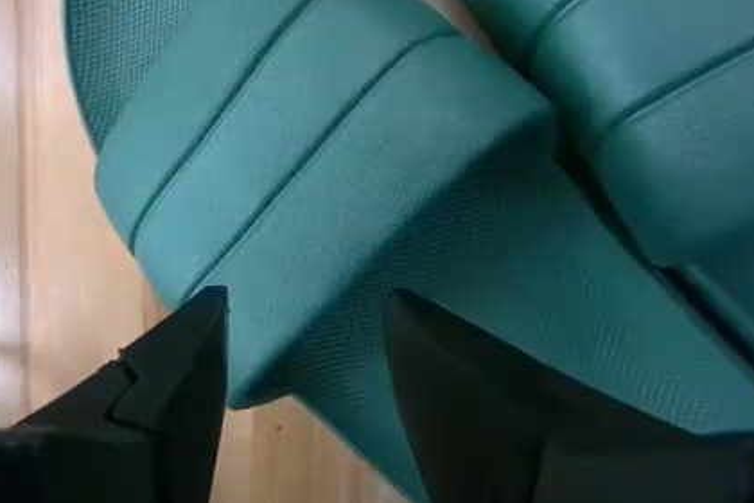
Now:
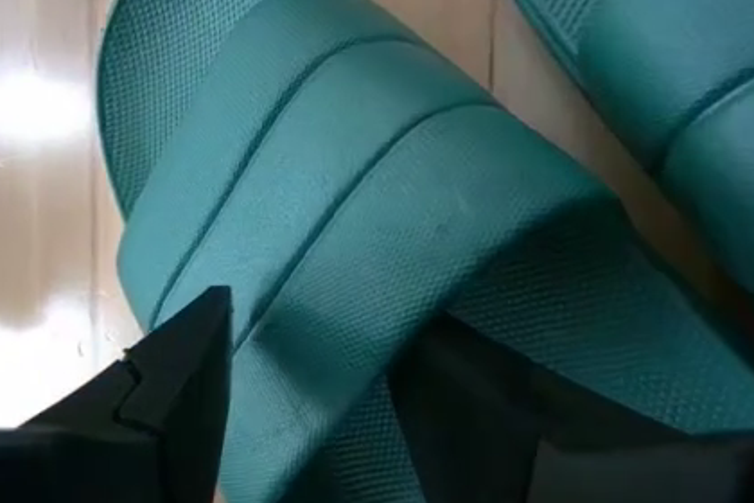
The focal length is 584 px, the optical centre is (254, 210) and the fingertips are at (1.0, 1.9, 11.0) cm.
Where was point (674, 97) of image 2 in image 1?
[541, 4]
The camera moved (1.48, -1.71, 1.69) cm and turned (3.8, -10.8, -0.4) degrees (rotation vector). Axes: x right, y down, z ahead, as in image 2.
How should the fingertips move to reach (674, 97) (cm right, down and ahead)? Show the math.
Same point in image 1: (541, 4)
Lens distortion: small
Corrected for the turn = (541, 4) rotated by (-3.8, 10.8, 0.4) degrees = (686, 27)
Disparity in y = 27 - 97 = -70 px
Pixels from centre = 27 - 210 = -183 px
Depth = (focal length · move down - pixels from centre · move ahead) / disparity = (584 · (-1.71) - (-183) · 1.69) / (-70) = (-998.64 - (-309.27)) / (-70) = -689.37 / (-70) = 9.8 cm
Right of the camera = (x - centre x) · depth / focal length = (674 - 254) · 9.8 / 584 = 7.0 cm
Down from the camera = (y - centre y) · depth / focal length = (97 - 210) · 9.8 / 584 = -1.9 cm
Offset = (right, down, depth) - fingertips = (7.0, -1.9, 9.8) - (1.0, 1.9, 11.0) = (6.0, -3.8, -1.2) cm
Would closing now pinch that exact spot? no
